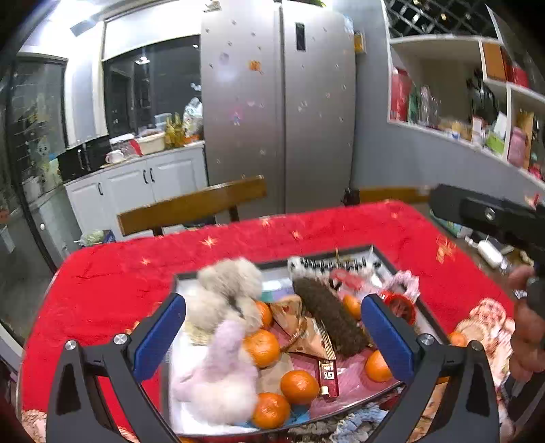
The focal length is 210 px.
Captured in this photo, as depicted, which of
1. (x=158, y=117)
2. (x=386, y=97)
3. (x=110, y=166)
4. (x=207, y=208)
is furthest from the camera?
(x=158, y=117)

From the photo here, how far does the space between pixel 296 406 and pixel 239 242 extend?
0.966ft

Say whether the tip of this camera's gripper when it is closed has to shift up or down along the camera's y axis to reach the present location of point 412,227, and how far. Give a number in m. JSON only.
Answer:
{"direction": "up", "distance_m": 0.050}

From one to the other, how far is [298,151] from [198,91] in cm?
112.5

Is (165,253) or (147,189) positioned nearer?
(165,253)

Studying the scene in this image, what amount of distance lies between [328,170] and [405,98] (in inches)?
26.32

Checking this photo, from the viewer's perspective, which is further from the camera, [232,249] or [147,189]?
[147,189]

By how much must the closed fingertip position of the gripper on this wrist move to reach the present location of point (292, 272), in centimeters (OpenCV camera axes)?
(2.6, 1.8, 14.3)

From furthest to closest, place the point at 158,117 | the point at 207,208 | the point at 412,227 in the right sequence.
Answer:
the point at 158,117 → the point at 207,208 → the point at 412,227

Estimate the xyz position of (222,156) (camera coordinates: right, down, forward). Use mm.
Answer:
(-273, -409, 1042)

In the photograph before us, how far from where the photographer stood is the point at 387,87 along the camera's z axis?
0.805 metres

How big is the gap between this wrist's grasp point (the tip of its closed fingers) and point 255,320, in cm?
8.7

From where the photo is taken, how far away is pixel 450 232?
42.4cm

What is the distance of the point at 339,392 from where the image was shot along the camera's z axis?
15.6 cm

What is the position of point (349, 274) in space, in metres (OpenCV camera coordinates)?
(0.093, 0.050, 0.240)

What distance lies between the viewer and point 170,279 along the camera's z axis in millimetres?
308

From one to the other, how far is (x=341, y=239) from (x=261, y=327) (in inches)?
9.99

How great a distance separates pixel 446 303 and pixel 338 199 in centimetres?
119.3

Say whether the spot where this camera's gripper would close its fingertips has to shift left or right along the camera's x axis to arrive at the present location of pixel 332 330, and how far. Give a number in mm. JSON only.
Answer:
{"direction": "right", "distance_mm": 63}

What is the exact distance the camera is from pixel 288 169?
46.03 inches

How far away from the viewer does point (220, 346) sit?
13.2cm

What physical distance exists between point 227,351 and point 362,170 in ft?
4.390

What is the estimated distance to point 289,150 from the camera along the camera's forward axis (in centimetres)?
110.9

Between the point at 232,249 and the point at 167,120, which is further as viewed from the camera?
the point at 167,120

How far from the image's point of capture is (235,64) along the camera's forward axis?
783 mm

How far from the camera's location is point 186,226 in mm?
1408

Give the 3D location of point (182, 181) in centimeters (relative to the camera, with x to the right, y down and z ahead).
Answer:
(-67.9, -38.6, 142.4)
